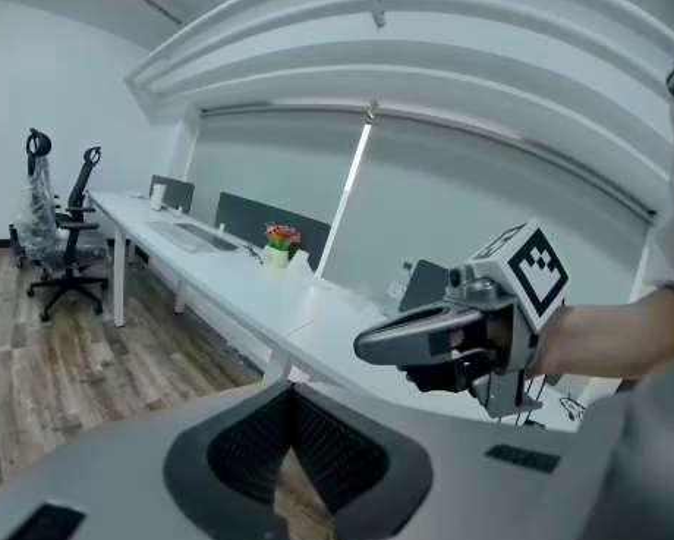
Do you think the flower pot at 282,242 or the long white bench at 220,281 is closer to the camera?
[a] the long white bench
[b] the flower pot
a
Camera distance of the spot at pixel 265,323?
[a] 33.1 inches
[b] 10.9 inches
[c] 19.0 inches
c
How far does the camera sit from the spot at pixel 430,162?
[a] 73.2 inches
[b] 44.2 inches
b
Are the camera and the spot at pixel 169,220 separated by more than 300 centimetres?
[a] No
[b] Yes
a
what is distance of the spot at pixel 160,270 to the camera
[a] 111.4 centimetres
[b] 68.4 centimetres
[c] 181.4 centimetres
c
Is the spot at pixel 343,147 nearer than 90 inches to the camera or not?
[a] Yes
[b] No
a
